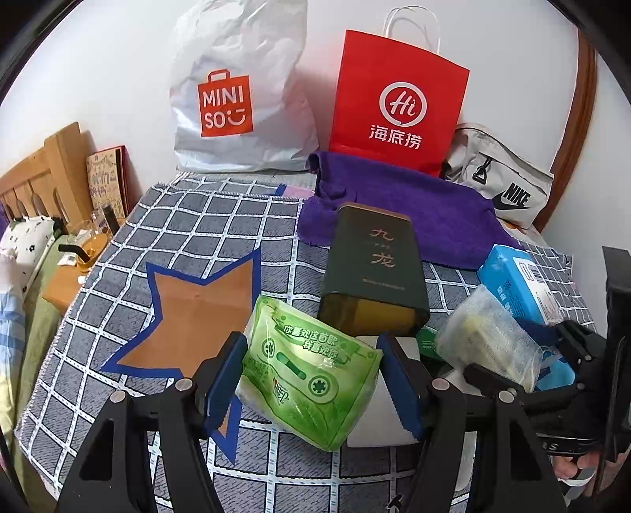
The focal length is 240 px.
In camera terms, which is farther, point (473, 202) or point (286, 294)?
point (473, 202)

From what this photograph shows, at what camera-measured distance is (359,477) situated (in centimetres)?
12.2

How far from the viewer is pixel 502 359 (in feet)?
0.469

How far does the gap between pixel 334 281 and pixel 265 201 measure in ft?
0.686

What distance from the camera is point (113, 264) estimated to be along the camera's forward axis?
20.6 cm

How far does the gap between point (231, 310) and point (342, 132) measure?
35.4 cm

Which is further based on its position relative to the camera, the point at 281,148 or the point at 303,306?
the point at 281,148

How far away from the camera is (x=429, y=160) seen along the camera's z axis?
0.387 metres

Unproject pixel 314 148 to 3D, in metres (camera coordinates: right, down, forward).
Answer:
(0.006, -0.226, 0.395)

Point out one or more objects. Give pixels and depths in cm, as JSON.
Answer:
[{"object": "brown star", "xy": [189, 316], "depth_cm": 19.3}, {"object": "green tissue pack", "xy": [311, 372], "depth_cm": 10.6}, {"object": "checked cloth", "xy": [189, 233], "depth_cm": 26.8}]

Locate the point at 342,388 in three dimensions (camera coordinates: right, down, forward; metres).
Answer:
(0.014, 0.052, 0.102)

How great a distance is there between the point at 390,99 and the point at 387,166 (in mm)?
127

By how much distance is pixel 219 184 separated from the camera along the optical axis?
13.13 inches

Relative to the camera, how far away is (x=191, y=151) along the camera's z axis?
1.115 ft

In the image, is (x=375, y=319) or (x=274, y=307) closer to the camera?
(x=274, y=307)

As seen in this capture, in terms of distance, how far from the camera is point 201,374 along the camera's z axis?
79 millimetres

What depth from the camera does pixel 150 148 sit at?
18.70 inches

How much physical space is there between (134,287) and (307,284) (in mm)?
179
